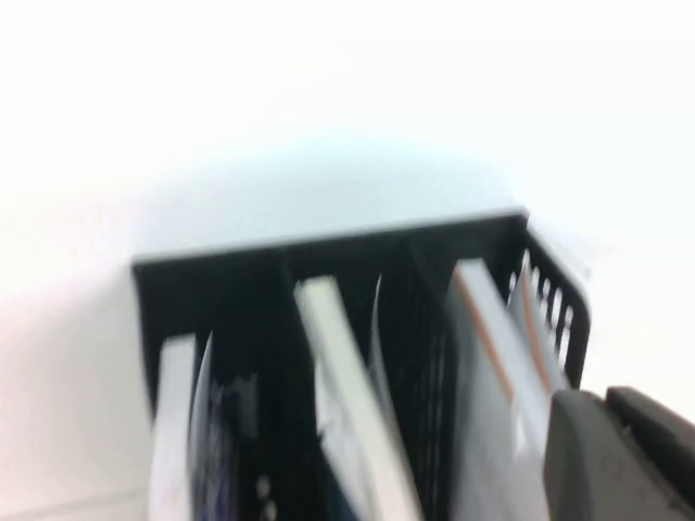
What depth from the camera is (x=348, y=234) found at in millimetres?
416

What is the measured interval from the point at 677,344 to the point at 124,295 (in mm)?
488

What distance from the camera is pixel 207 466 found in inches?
13.81

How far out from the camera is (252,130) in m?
0.357

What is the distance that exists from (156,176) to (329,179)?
9.8cm

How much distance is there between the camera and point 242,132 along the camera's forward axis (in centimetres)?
35.7

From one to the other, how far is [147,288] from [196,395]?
8.1cm

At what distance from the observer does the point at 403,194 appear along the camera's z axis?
41.0 centimetres

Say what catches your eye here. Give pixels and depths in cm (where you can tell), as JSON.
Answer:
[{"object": "white-and-orange book", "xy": [500, 358]}, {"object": "stand", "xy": [327, 243], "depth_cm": 41.0}]

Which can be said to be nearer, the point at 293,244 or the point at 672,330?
the point at 293,244

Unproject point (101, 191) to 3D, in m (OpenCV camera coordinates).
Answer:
(-0.131, -0.042, 0.358)

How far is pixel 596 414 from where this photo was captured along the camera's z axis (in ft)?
0.324

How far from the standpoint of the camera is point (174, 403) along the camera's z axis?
1.110 feet

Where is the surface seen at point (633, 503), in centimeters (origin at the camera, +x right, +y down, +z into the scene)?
(3.3, 2.7, 7.6)

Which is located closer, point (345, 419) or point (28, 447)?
point (345, 419)

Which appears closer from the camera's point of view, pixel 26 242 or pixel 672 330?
pixel 26 242

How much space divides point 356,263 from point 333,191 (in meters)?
0.051

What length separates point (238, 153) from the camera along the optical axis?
0.364 metres
